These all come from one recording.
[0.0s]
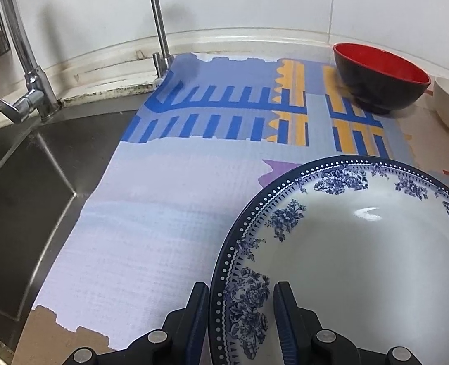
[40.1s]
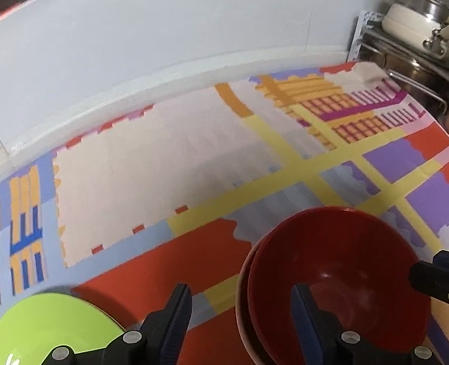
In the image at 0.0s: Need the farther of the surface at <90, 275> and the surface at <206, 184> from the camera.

the surface at <206, 184>

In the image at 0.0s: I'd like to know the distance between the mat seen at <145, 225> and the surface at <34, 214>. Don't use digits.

six inches

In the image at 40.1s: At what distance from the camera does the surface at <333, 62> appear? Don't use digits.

twenty inches

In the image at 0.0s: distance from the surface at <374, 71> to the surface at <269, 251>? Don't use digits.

eight inches

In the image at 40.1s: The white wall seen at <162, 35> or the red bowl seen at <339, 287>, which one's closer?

the red bowl

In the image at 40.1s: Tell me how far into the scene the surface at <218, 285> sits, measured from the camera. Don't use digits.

eight inches

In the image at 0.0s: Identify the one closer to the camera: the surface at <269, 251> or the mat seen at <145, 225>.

the surface at <269, 251>

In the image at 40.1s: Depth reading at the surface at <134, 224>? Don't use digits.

ten inches

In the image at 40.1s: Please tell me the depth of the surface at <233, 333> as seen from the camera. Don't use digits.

seven inches

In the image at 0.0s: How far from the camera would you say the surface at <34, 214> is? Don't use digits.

nine inches

